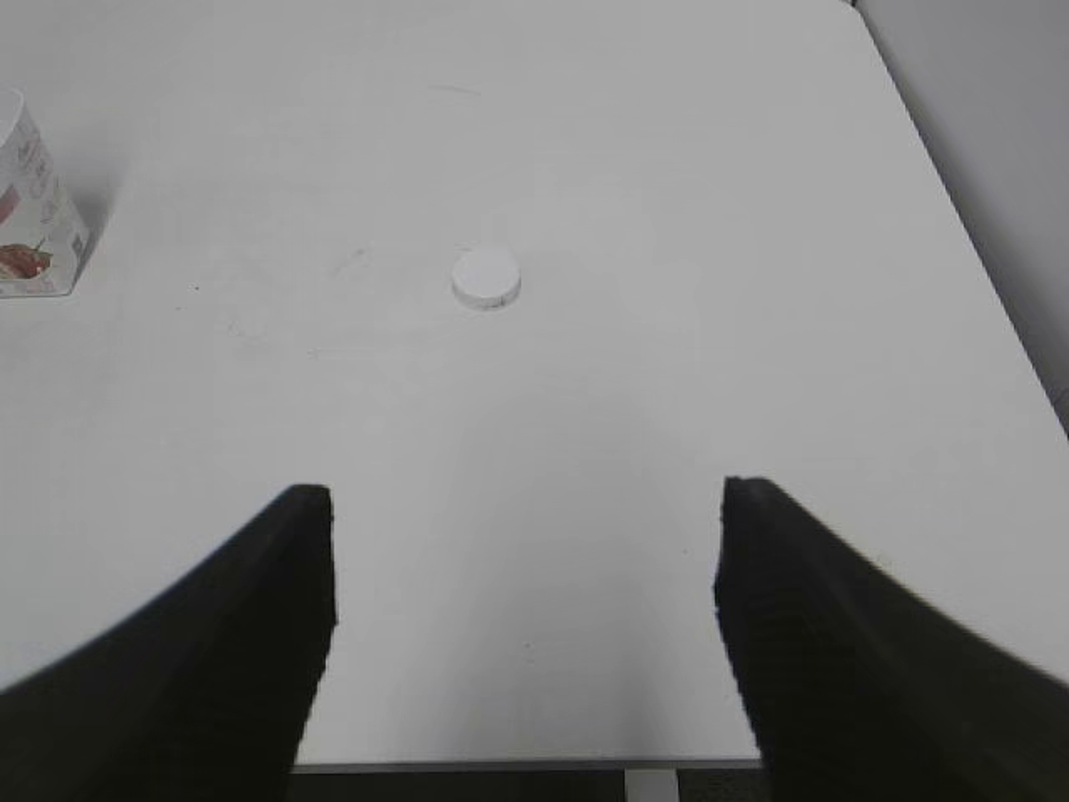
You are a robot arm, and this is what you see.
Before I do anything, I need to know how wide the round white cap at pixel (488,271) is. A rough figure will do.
Close to 4 cm.
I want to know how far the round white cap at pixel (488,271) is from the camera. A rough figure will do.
Looks like 47 cm.
